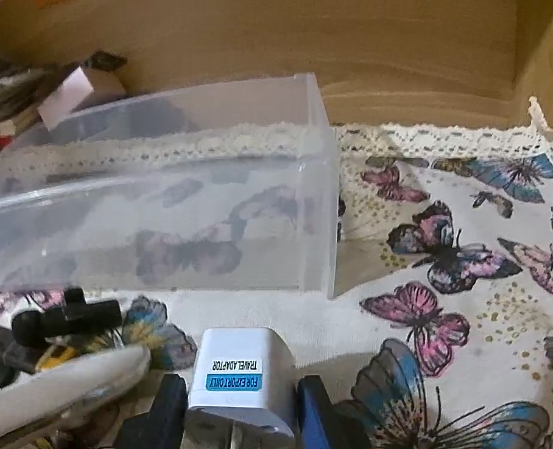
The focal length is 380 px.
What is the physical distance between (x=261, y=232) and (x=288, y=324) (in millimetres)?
46

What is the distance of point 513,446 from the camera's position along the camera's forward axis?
3.92 inches

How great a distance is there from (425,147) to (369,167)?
6.3 centimetres

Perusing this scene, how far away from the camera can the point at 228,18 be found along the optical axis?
0.346m

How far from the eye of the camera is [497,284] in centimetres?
18.3

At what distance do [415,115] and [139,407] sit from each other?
37.8 centimetres

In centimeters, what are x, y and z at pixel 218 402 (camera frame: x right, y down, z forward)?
(-1.5, 4.6, 9.0)

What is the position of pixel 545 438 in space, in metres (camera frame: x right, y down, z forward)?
(0.109, 0.075, 0.101)

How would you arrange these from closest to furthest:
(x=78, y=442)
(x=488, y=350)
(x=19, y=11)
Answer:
(x=78, y=442) → (x=488, y=350) → (x=19, y=11)

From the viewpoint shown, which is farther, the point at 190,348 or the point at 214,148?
the point at 214,148

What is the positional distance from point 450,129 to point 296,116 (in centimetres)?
14.2

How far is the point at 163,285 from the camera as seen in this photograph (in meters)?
0.197

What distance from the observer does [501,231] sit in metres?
0.220

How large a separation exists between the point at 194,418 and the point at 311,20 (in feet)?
1.198

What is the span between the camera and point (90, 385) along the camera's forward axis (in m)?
0.121

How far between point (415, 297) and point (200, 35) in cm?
33.0

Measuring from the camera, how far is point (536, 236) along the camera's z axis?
0.706ft

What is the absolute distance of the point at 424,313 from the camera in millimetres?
173

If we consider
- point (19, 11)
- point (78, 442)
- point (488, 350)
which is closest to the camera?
point (78, 442)

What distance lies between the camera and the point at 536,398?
4.49 inches

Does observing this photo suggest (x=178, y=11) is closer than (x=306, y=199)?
No

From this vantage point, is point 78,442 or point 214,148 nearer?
point 78,442

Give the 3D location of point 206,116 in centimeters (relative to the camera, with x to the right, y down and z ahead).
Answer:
(-5.7, -9.4, 31.0)
